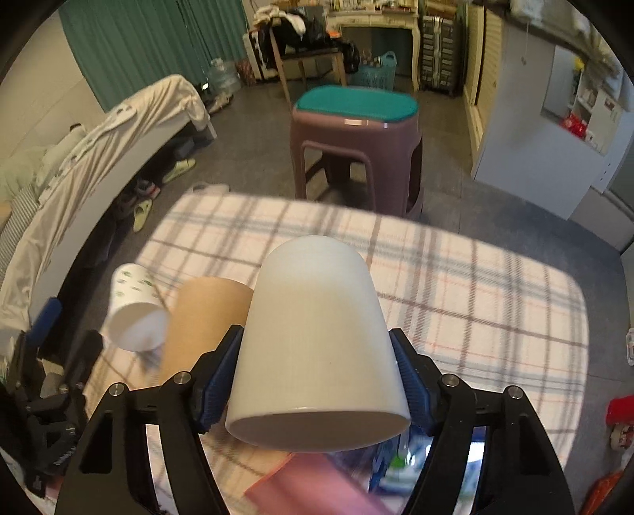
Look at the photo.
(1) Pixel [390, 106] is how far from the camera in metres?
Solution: Approximately 0.467 meters.
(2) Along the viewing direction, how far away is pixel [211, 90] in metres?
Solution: Approximately 1.958 meters.
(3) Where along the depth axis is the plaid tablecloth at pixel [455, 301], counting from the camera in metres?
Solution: Approximately 0.191 meters.
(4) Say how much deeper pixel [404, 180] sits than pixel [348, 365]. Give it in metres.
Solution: Approximately 0.479 meters.
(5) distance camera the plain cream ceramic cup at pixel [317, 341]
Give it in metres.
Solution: Approximately 0.078 meters.
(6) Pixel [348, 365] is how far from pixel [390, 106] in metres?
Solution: Approximately 0.590 meters.
